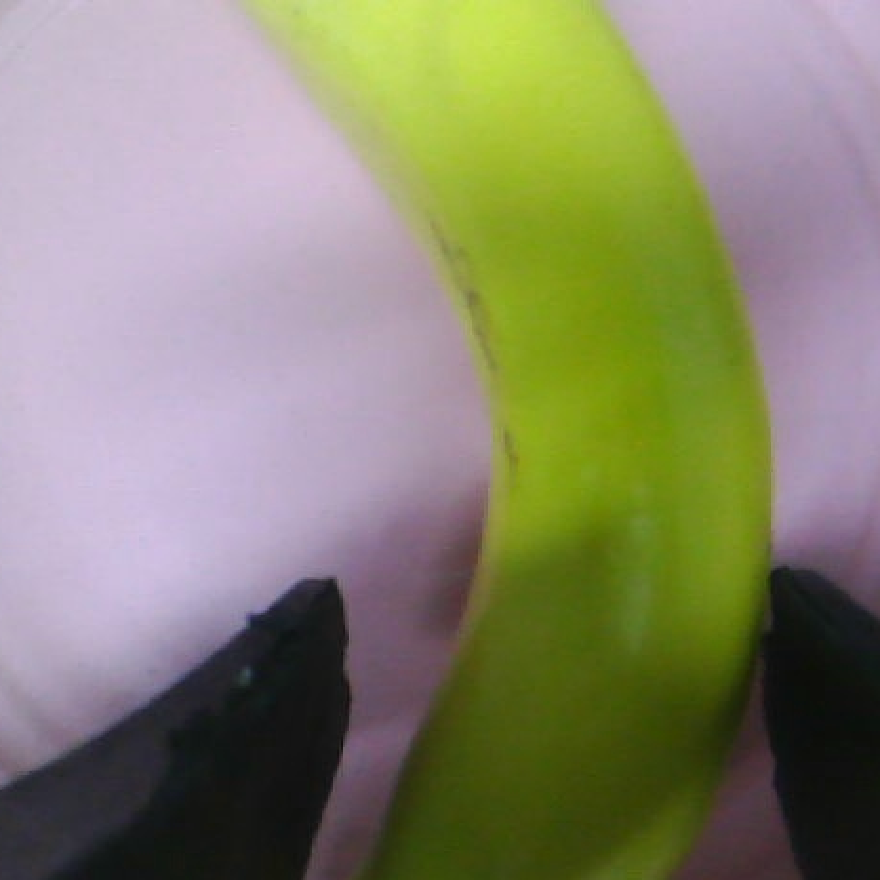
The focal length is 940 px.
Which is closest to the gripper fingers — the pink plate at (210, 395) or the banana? It would be the banana.
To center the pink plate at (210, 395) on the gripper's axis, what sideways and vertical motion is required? Go 5.1 cm left and 2.5 cm up.
